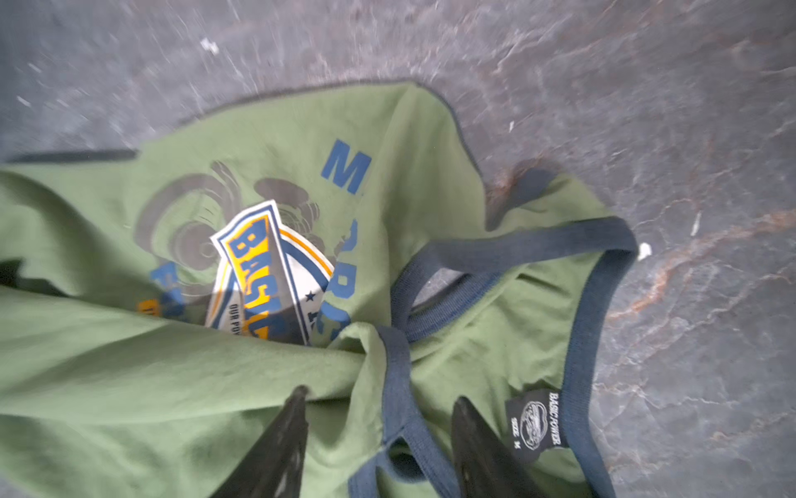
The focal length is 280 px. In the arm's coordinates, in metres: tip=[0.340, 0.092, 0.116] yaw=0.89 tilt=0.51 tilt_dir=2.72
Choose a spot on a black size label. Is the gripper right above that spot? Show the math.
Black size label: pixel (532, 410)
Going straight down, the gripper lands at: (392, 355)
Gap right in the image ≈ 0.089 m
Gap up in the image ≈ -0.050 m
Image right, in the arm's axes = (cos(yaw), sin(yaw)) = (cos(0.89), sin(0.89)) = (0.629, 0.777)
Image up, in the arm's axes = (-sin(yaw), cos(yaw)) = (-0.777, 0.629)
Move = gap right × image right + gap up × image up = 0.089 × (0.629, 0.777) + (-0.050) × (-0.777, 0.629) = (0.095, 0.038) m
New position = tip + move = (0.340, 0.092) + (0.095, 0.038) = (0.435, 0.130) m
Length of the move = √(0.095² + 0.038²) = 0.102 m
Lined up (within 0.02 m)? 0.102 ≥ 0.02, so no
